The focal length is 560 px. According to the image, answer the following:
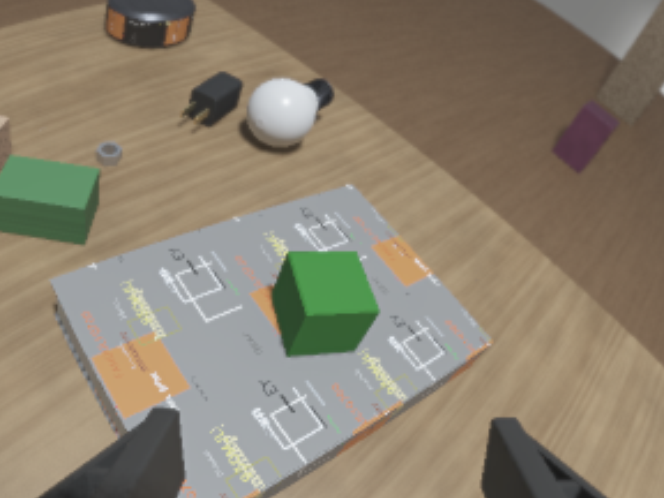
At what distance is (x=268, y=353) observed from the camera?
266 mm

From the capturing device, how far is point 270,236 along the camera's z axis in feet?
1.048

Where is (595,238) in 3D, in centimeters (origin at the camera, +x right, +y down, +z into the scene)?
(91.2, -5.0, 180.0)

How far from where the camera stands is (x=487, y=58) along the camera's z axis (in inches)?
102.42

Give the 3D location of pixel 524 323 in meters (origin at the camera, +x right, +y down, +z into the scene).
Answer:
(0.139, 0.052, 0.385)

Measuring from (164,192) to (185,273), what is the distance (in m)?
0.098

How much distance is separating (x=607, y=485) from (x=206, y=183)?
33.6cm

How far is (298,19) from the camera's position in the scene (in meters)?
2.191

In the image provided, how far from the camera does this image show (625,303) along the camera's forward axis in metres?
1.609

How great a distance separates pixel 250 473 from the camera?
221mm

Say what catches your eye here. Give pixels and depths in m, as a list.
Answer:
- bulb (287, 109): 0.392 m
- cube (323, 303): 0.249 m
- book (234, 353): 0.259 m
- nut (109, 153): 0.368 m

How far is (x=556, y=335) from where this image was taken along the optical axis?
388mm

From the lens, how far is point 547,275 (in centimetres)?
43.3
